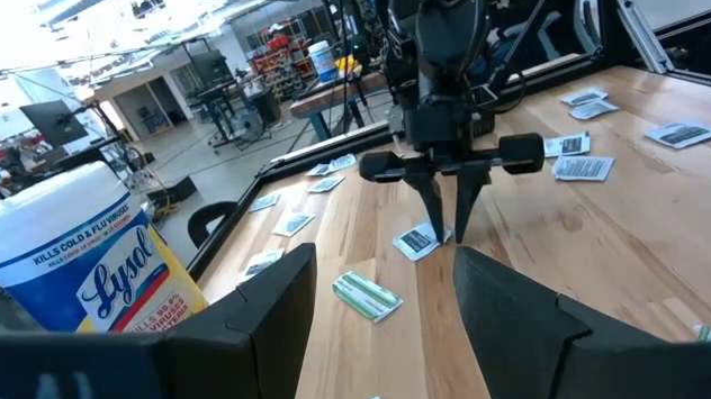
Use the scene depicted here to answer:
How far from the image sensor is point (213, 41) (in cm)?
486.1

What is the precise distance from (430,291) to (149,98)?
5.58 meters

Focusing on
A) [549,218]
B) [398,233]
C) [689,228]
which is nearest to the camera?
[689,228]

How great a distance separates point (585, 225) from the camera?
0.34 meters

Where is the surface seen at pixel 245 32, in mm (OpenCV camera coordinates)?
(-1472, -2250, 4890)

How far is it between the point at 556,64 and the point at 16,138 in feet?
13.91

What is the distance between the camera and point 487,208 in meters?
0.43

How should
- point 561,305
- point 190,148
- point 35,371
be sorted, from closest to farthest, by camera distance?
point 35,371 < point 561,305 < point 190,148

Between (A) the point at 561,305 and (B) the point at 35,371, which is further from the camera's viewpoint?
(A) the point at 561,305

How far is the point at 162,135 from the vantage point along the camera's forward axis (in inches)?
203.28

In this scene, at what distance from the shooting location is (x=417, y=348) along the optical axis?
287mm

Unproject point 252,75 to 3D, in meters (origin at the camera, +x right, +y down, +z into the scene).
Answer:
(-1.355, -1.630, 4.808)

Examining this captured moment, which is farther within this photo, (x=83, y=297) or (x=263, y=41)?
(x=263, y=41)

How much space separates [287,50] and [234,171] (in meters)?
1.99

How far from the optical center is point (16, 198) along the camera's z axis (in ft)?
0.95

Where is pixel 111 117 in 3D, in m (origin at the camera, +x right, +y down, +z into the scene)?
(-3.100, -1.046, 4.634)

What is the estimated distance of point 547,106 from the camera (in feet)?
2.15

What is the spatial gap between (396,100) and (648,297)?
0.53 metres

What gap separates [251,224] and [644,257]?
558 mm

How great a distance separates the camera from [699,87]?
0.51 meters

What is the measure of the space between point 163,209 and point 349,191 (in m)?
3.65

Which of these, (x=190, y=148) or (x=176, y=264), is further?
(x=190, y=148)

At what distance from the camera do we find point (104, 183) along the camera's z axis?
12.75 inches
